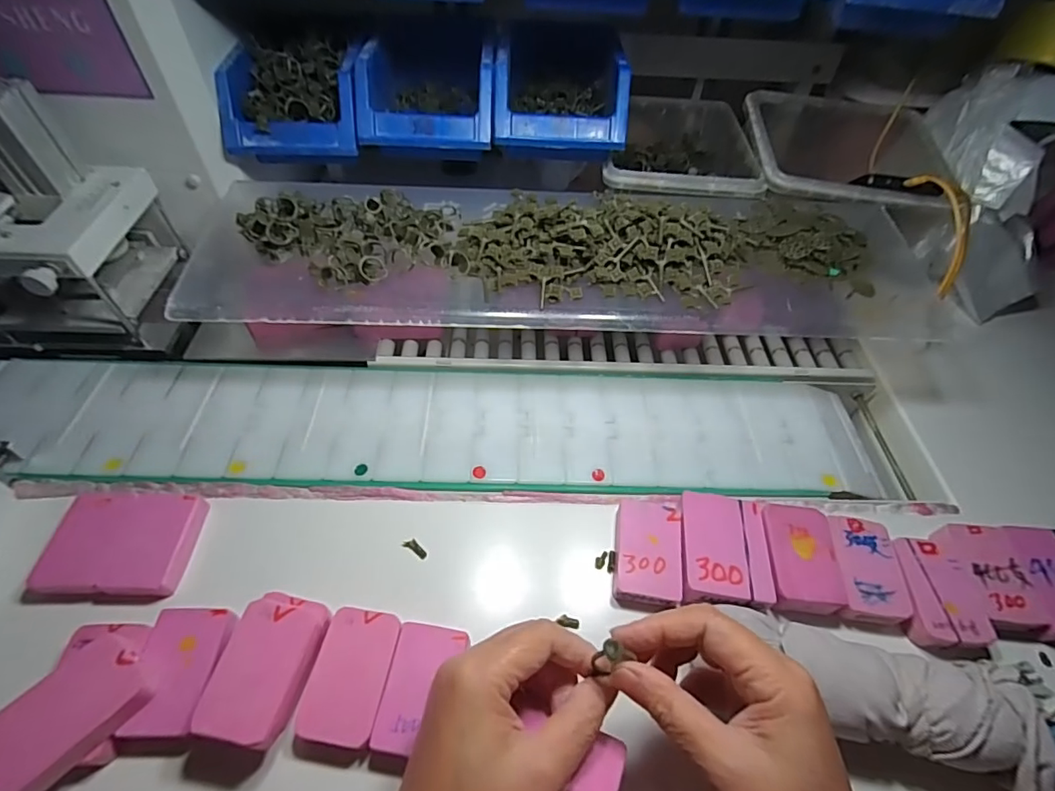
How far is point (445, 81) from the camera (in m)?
0.470
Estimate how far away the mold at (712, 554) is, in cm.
36.3
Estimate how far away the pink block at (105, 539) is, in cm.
34.7
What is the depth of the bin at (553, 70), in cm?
50.0
